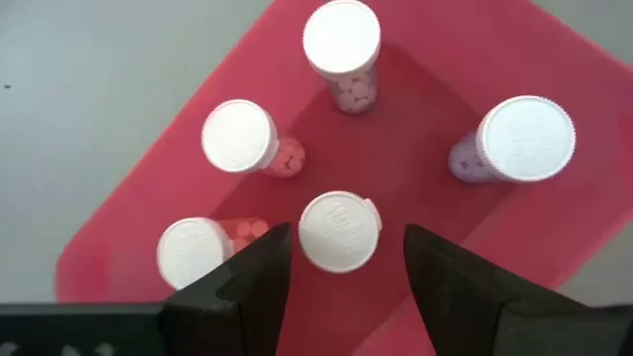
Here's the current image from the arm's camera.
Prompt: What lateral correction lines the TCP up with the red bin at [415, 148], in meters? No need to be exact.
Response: right: 0.04 m

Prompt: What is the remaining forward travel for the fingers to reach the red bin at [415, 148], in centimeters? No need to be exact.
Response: 6 cm

